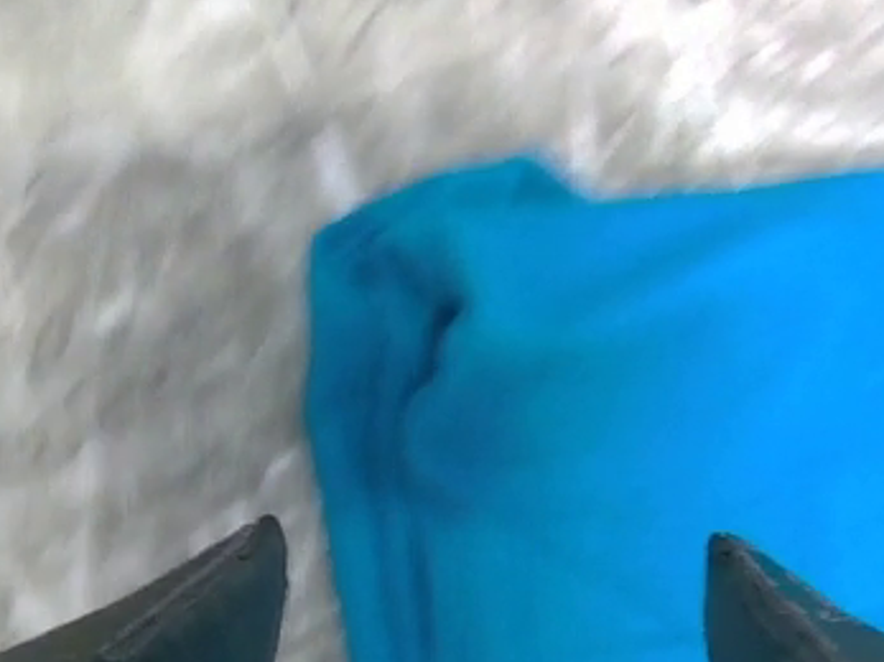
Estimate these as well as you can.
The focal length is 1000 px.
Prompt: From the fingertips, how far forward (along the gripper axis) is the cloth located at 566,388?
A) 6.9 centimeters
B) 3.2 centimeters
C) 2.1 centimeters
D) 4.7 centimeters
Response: A) 6.9 centimeters

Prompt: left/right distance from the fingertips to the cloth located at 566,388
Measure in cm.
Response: 1.3 centimeters right

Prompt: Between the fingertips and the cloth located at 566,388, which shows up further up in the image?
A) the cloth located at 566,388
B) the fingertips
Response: A) the cloth located at 566,388

